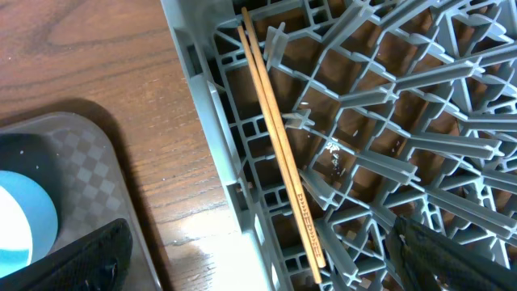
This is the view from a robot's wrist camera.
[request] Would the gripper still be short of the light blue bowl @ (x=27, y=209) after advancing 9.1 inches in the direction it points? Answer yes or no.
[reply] No
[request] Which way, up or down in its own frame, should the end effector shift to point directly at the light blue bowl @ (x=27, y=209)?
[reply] Down
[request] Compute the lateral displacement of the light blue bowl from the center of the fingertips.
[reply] Left: 7.6 inches
